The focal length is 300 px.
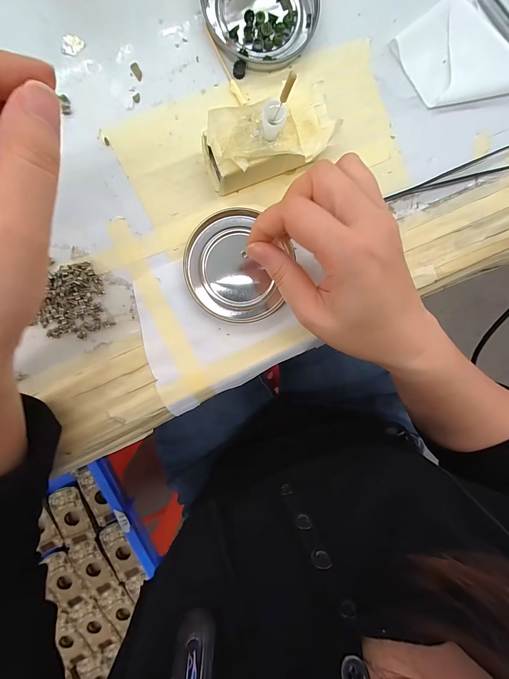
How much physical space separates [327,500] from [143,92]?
1.004 ft

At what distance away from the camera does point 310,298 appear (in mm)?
180

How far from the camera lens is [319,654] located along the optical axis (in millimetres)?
132

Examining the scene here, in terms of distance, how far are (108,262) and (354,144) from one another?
0.203 meters

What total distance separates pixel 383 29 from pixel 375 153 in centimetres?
8.6

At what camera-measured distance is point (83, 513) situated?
50.2 cm

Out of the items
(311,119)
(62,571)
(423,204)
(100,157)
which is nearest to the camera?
(311,119)

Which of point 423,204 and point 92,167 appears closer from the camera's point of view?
point 92,167

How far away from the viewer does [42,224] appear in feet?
0.393

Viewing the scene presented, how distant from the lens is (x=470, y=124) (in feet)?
0.759

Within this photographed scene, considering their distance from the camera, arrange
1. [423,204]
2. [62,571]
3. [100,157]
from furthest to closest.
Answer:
1. [62,571]
2. [423,204]
3. [100,157]

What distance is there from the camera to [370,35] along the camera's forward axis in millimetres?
220

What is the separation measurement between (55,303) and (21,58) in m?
0.137

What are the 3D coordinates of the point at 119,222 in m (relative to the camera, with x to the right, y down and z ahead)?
(-0.097, -0.084, 0.215)

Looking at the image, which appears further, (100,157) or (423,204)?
(423,204)

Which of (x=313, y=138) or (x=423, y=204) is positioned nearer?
(x=313, y=138)

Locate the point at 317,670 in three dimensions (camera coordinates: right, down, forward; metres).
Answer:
(0.027, 0.139, 0.126)

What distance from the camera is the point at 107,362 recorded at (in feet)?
0.725

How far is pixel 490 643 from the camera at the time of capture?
4.32 inches

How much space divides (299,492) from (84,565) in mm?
519

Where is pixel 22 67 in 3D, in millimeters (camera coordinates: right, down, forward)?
(-87, -102, 113)

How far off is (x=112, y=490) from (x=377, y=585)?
0.449 m

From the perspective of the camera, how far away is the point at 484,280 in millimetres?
1039
